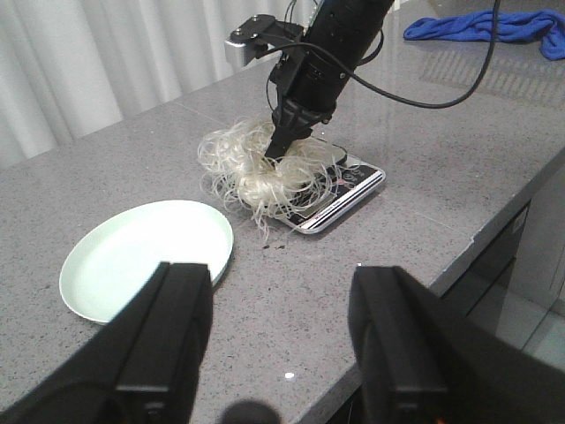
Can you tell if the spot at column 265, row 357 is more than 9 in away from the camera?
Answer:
Yes.
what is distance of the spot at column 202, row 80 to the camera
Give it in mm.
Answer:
Looks like 921 mm.
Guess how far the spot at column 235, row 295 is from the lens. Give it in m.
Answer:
Roughly 0.431 m.
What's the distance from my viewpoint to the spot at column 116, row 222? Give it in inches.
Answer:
Somewhere near 20.7 in.
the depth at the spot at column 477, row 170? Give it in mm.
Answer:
I'd estimate 556 mm.
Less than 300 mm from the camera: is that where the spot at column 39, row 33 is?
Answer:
No.
